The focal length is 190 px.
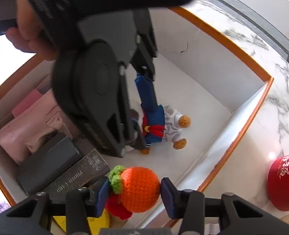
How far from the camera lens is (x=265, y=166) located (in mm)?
246

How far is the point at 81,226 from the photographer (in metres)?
0.058

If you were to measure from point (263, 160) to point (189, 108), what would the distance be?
147mm

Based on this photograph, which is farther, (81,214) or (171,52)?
(171,52)

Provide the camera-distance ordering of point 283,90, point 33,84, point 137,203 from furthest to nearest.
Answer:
point 283,90 → point 33,84 → point 137,203

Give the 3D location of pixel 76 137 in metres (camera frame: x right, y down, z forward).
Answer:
(-0.090, 0.025, 0.240)

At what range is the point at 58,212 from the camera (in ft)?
0.252

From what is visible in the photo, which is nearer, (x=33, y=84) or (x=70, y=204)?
(x=70, y=204)

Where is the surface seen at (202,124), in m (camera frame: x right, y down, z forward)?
(0.084, 0.009, 0.267)

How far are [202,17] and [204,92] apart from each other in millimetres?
199

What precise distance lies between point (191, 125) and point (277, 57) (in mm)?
311

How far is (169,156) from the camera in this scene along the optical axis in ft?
0.805

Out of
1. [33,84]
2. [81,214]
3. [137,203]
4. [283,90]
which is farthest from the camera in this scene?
[283,90]

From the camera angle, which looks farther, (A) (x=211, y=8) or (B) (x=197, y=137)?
(A) (x=211, y=8)

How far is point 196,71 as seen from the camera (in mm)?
286

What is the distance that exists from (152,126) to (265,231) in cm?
18.1

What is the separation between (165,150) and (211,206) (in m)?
0.168

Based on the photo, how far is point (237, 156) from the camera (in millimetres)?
253

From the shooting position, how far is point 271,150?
0.253 metres

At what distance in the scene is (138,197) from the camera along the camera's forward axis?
0.111 meters

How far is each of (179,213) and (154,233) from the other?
36 millimetres

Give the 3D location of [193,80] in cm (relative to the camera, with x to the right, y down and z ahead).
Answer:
(7.9, -6.0, 29.7)

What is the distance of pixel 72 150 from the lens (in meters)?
0.197
